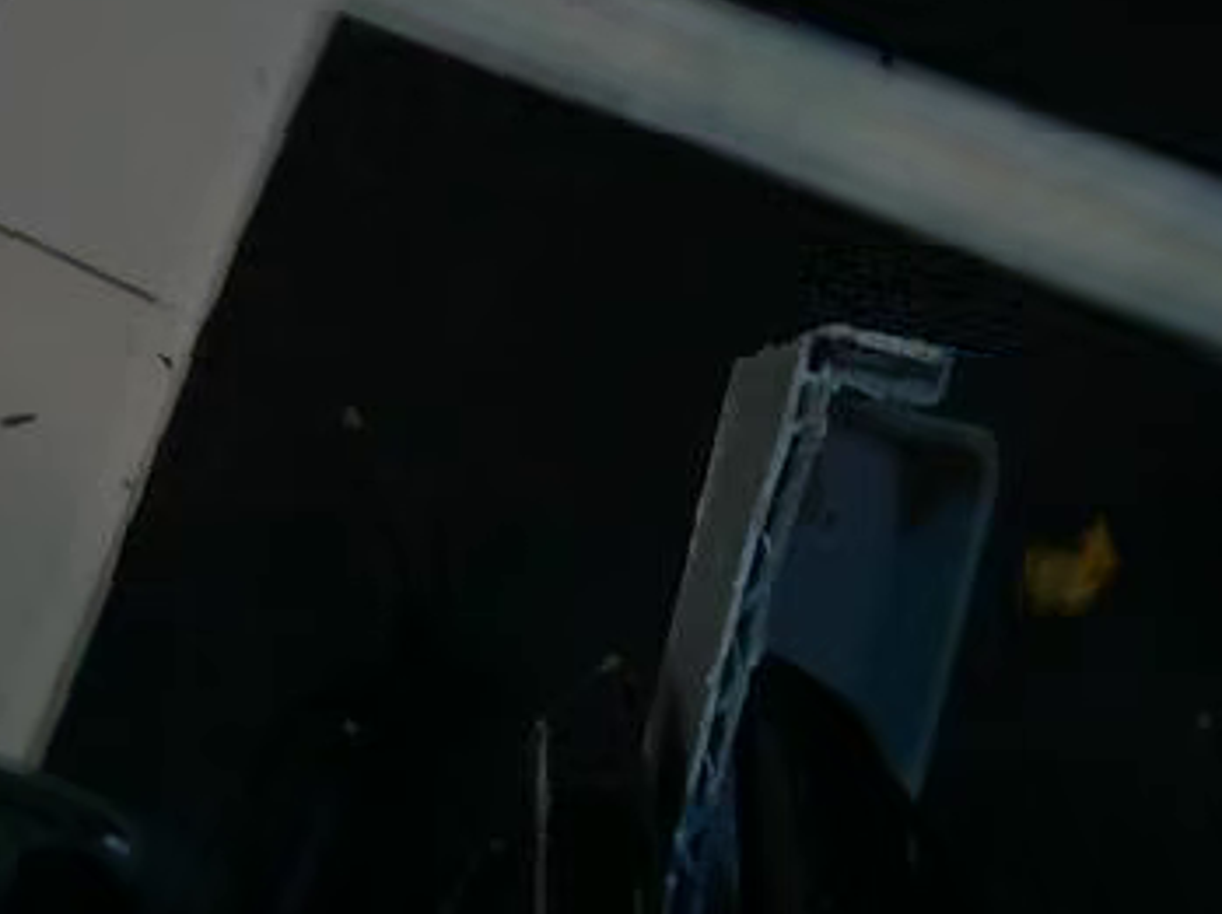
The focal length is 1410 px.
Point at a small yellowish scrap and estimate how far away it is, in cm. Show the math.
Pixel: (1066, 572)
Opposite edges: (1025, 592), (1119, 553)
Size in the image = √((1119 - 1025)² + (592 - 553)²) = 102 px
True size ≈ 4.5 cm
Depth = focal length · true size / size in the image = 1410 · 4.5 / 102 = 62.2 cm
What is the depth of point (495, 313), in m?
0.693
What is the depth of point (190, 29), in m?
0.729
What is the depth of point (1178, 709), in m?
0.629
